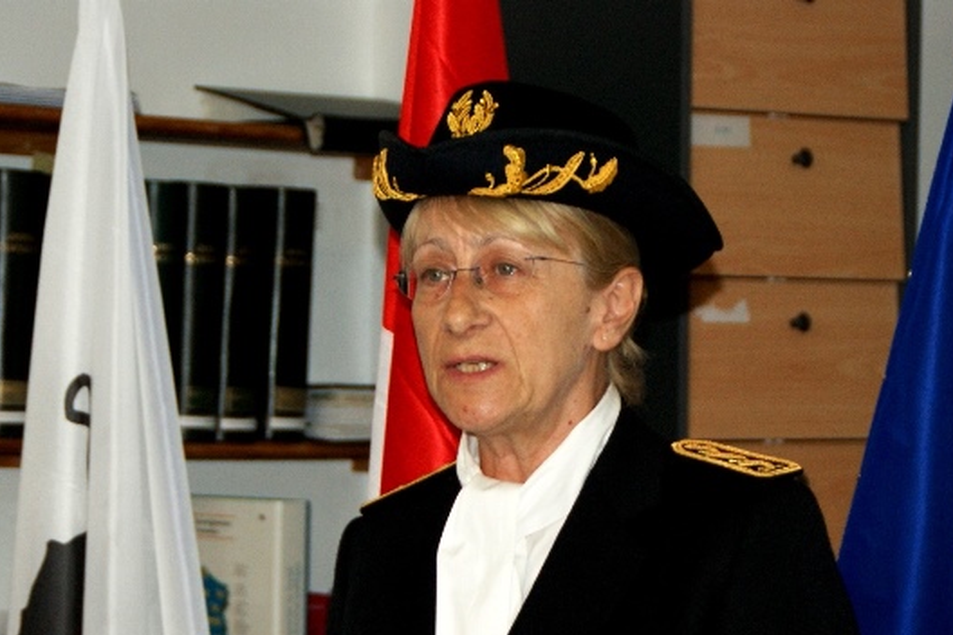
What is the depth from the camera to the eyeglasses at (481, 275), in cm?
330.4
